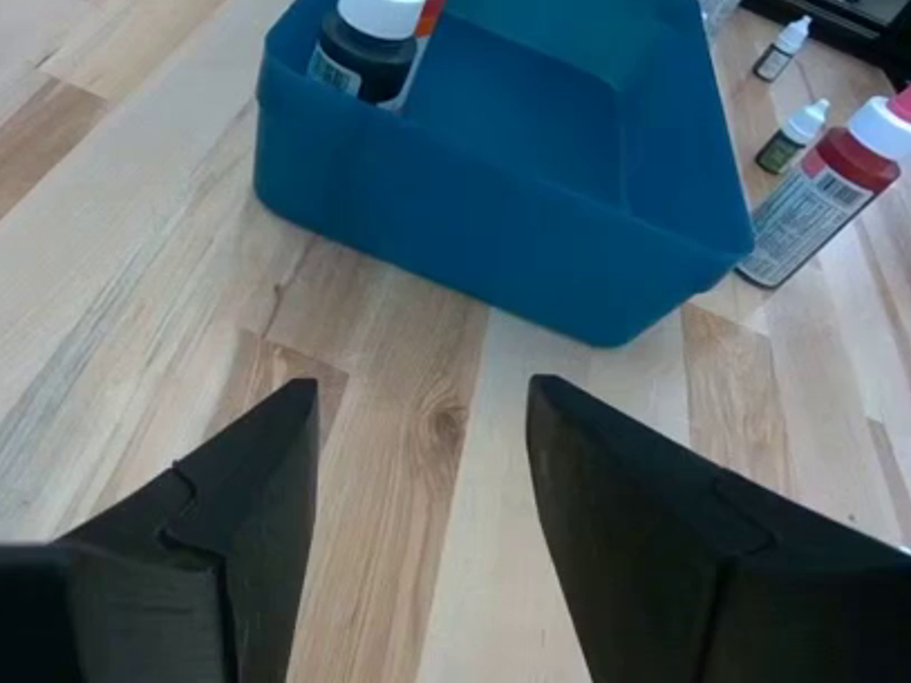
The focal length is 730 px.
the red-capped bottle @ (847, 169) forward offset from fingertips along the gripper's pointing direction (cm) ... 21.7
sideways offset of the red-capped bottle @ (847, 169) from fingertips (cm; count left as positive) ... -20.1
